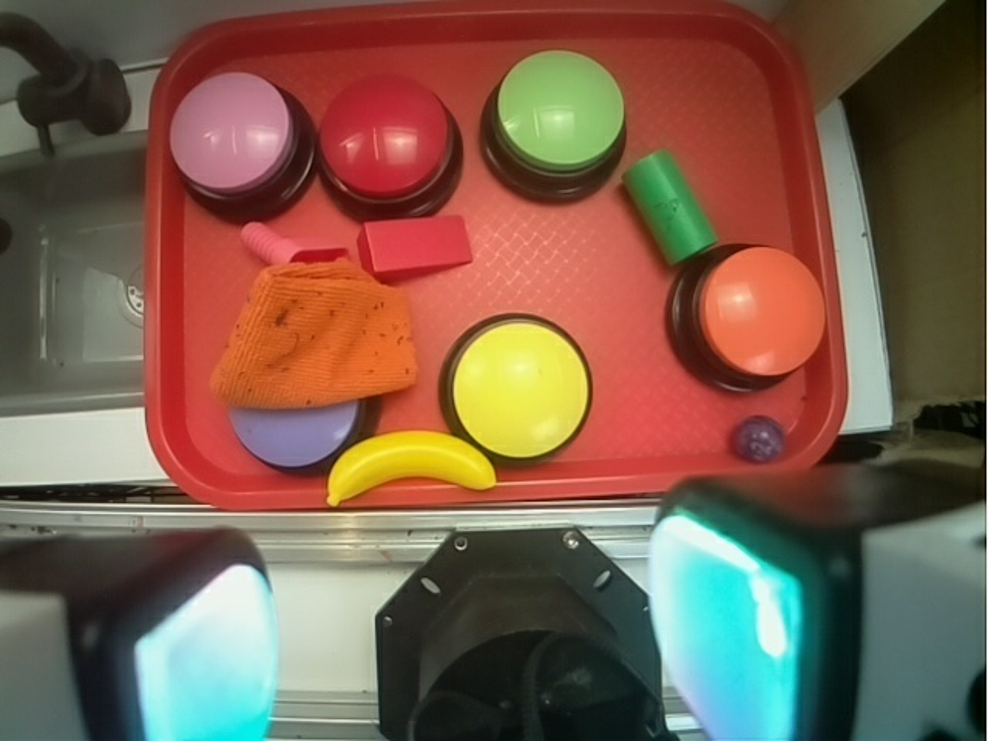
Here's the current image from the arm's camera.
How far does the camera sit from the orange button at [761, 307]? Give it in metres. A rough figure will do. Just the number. 0.27
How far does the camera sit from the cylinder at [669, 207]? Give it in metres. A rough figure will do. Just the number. 0.28
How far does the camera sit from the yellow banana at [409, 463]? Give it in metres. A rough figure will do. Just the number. 0.28
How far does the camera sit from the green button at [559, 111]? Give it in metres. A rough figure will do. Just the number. 0.27
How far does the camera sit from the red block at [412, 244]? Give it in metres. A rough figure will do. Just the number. 0.29
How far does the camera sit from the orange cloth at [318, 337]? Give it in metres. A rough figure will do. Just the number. 0.24
